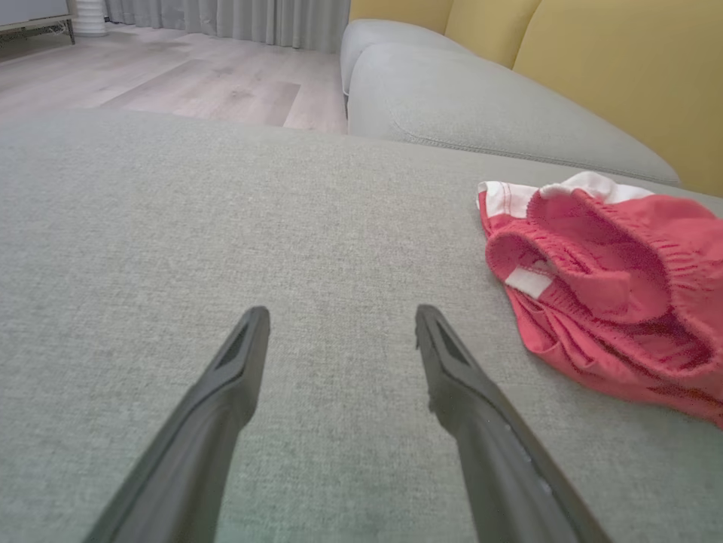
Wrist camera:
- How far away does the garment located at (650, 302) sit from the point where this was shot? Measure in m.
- 0.167 meters
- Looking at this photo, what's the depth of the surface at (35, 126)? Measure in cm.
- 31.2 centimeters
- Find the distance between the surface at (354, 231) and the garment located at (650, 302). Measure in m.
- 0.152 meters
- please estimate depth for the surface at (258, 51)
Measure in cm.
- 284.1 centimeters
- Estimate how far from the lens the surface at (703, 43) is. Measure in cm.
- 71.8 centimeters
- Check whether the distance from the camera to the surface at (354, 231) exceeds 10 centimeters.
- yes
